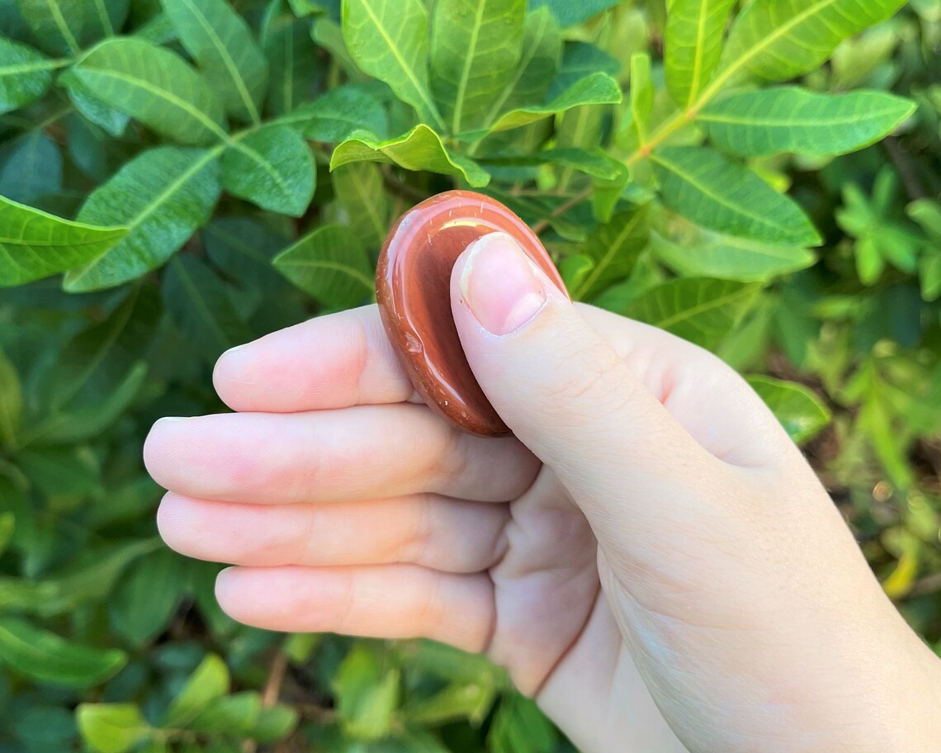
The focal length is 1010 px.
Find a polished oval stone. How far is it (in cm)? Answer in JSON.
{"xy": [430, 298], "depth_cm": 18.5}
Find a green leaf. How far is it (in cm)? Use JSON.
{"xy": [801, 120], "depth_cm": 18.7}
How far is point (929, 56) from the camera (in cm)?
28.0
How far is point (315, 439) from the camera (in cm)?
20.1
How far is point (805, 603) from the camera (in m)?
0.184
